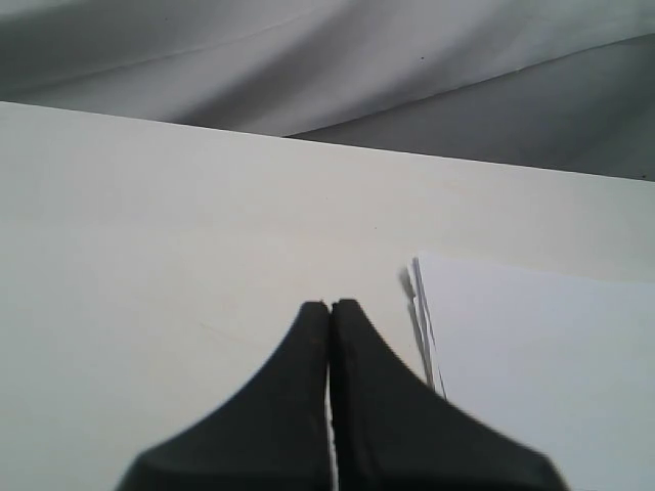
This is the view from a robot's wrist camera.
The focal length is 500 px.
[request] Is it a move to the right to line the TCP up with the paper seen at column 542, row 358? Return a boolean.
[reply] true
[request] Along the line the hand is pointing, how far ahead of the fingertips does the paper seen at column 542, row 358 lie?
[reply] Roughly 0.22 m.
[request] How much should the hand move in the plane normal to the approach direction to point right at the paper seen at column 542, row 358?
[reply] Right: 0.16 m; down: 0.16 m.
